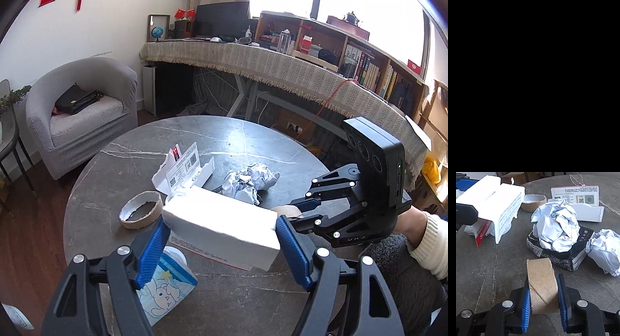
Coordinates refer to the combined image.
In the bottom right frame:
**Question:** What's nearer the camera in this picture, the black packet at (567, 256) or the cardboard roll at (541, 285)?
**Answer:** The cardboard roll

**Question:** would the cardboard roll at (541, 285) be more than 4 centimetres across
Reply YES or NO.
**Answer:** NO

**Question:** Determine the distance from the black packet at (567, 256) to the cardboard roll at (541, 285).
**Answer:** 4.8 centimetres

